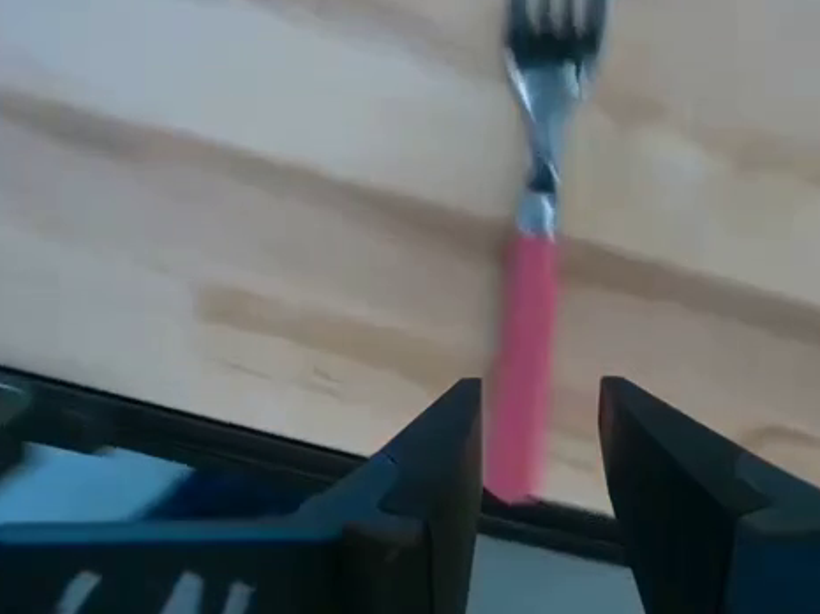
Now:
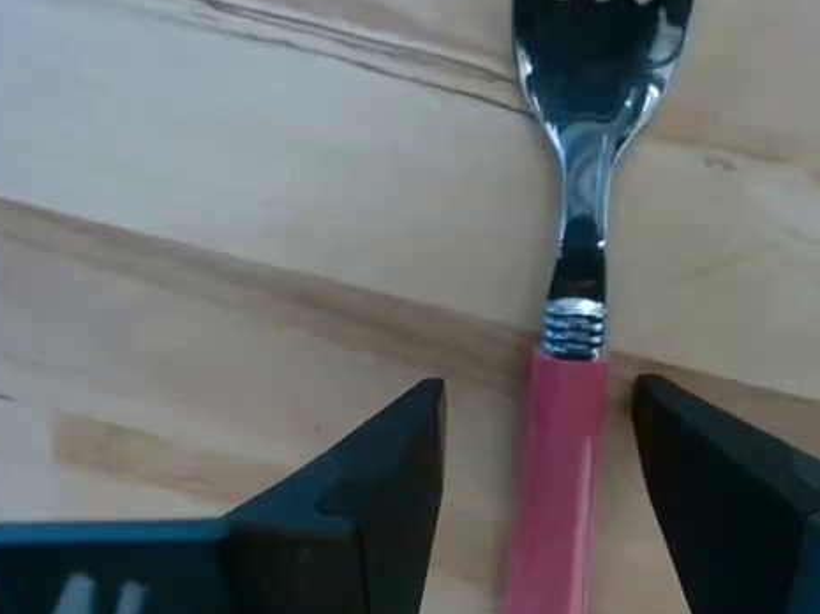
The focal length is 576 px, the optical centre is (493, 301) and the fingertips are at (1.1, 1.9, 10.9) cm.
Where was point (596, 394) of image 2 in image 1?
[554, 272]
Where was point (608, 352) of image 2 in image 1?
[560, 239]
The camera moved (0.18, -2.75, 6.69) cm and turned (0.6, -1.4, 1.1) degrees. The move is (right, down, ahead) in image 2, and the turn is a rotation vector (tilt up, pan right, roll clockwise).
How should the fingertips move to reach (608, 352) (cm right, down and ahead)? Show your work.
Match in image 1: (560, 239)
Lens distortion: small
Without the rotation = (560, 239) rotated by (-0.6, 1.4, -1.1) degrees = (573, 243)
Shift in y = 243 - 352 = -109 px
Pixels from centre = 243 - 301 = -58 px
Depth = (focal length · move down - pixels from centre · move ahead) / shift = (576 · (-2.75) - (-58) · 6.69) / (-109) = (-1584 - (-388.02)) / (-109) = -1195.98 / (-109) = 11.0 cm
Right of the camera = (x - centre x) · depth / focal length = (608 - 493) · 11.0 / 576 = 2.2 cm
Down from the camera = (y - centre y) · depth / focal length = (352 - 301) · 11.0 / 576 = 1.0 cm
Offset = (right, down, depth) - fingertips = (2.2, 1.0, 11.0) - (1.1, 1.9, 10.9) = (1.1, -0.9, 0.1) cm
Between the fingers? yes
